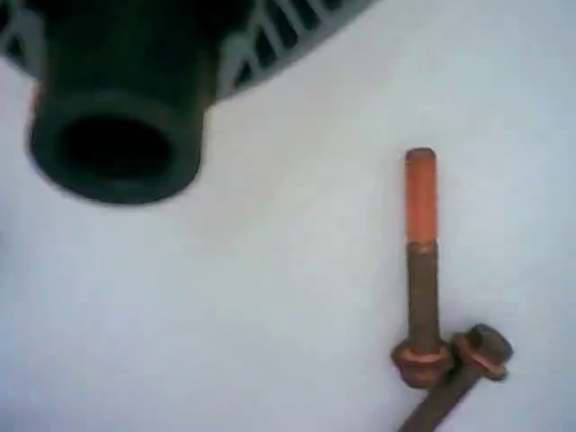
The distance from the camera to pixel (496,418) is 22 centimeters.
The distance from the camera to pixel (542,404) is 23 centimeters.
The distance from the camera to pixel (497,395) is 23 centimeters.
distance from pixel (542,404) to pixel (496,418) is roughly 3 centimeters
